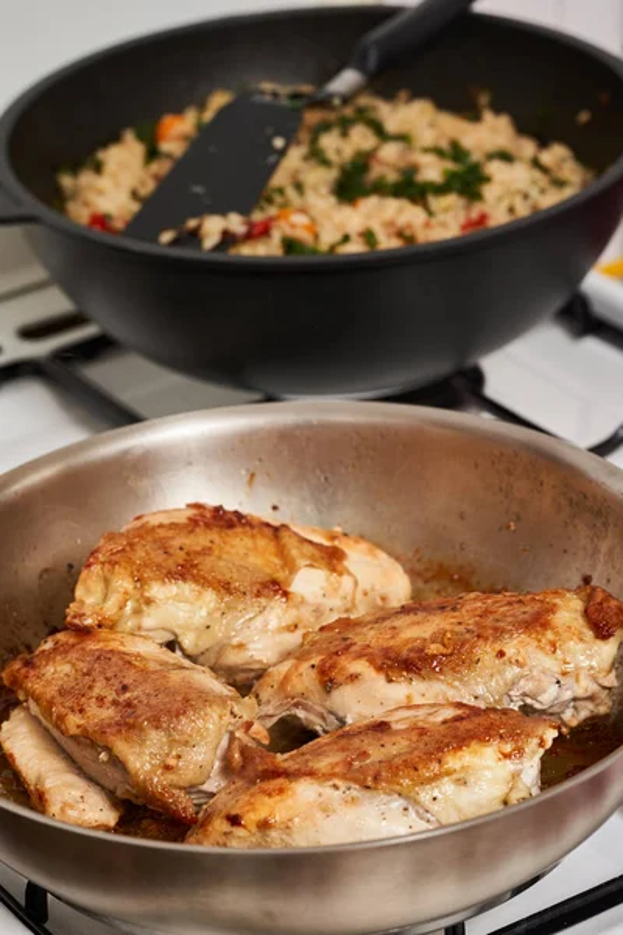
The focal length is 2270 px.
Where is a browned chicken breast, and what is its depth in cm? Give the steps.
Pixel: (380, 779)
Endpoints: (190, 832), (552, 739)
Size in pixels = √((552 − 190)² + (832 − 739)²) = 374 px
Actual size ≈ 15.0 cm
Depth = focal length × actual size / size in pixels = 2270 × 15.0 / 374 = 91.0 cm
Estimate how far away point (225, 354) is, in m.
1.203
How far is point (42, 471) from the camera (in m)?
1.084
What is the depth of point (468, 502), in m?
1.104
